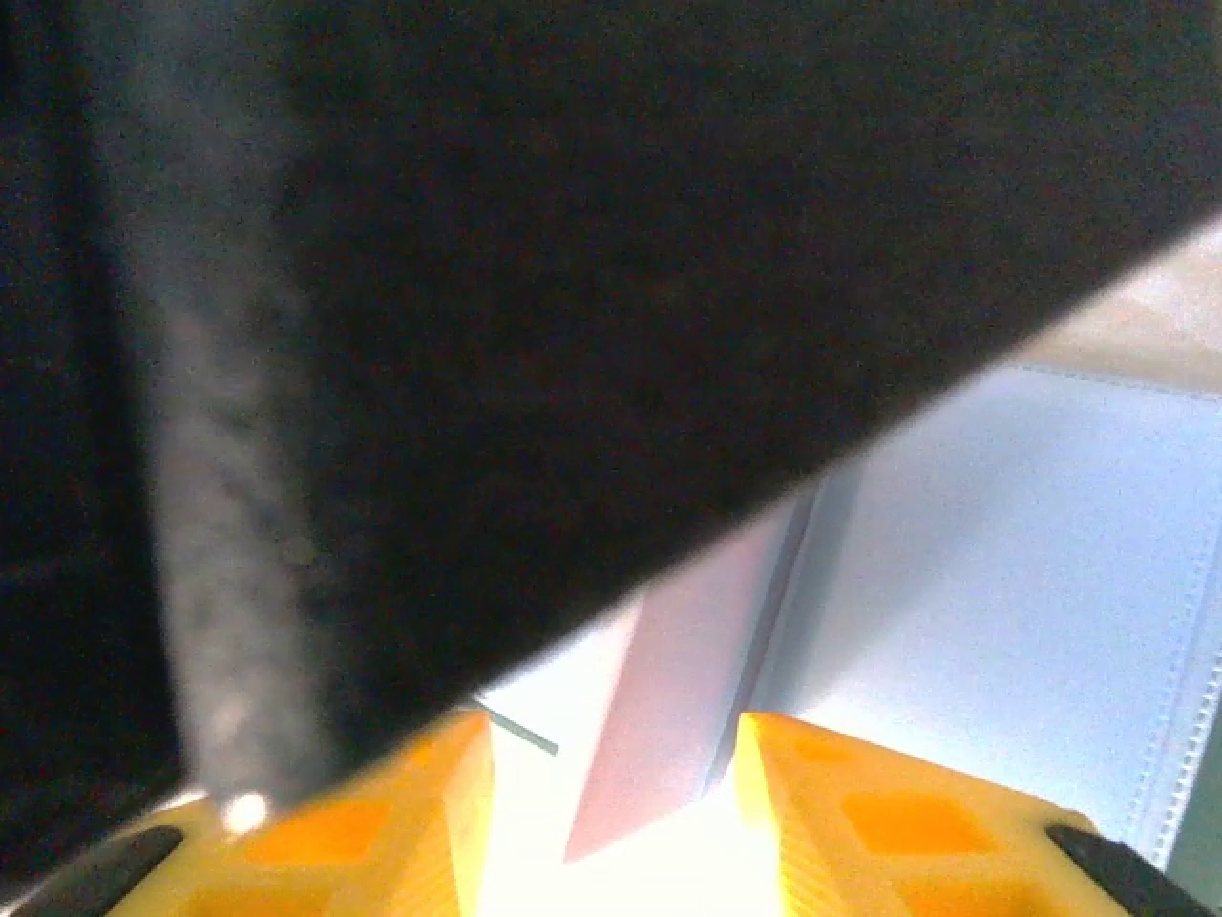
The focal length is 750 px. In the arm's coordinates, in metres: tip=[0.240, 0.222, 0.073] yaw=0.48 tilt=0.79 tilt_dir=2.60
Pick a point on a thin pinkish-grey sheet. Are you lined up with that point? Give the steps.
Thin pinkish-grey sheet: pixel (678, 707)
Where the gripper would land, going straight down: (753, 704)
Error right in the picture ≈ -0.008 m
Error up in the picture ≈ 0.001 m
Picture right, in the arm's axes = (cos(yaw), sin(yaw)) = (cos(0.48), sin(0.48)) = (0.887, 0.462)
Picture up, in the arm's axes = (-sin(yaw), cos(yaw)) = (-0.462, 0.887)
Move = error right × picture right + error up × picture up = -0.008 × (0.887, 0.462) + 0.001 × (-0.462, 0.887) = (-0.008, -0.003) m
Goal = tip + move = (0.240, 0.222) + (-0.008, -0.003) = (0.232, 0.219) m
Length of the move = √((-0.008)² + (-0.003)²) = 0.009 m
Lined up (within 0.02 m)? 0.009 < 0.02, so yes
